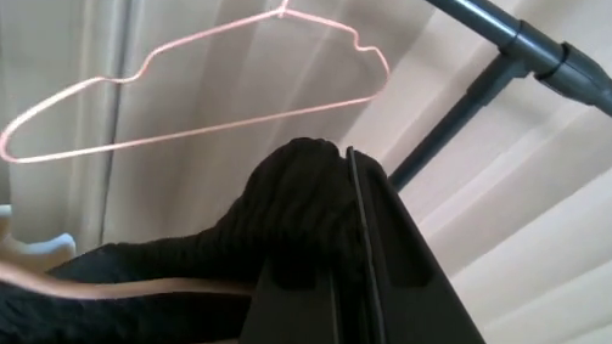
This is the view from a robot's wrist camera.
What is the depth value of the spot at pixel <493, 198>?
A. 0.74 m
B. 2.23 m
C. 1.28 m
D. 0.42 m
A
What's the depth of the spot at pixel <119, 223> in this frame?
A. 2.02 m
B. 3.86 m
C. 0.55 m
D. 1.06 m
D
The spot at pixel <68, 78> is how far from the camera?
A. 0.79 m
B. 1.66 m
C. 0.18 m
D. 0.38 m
A
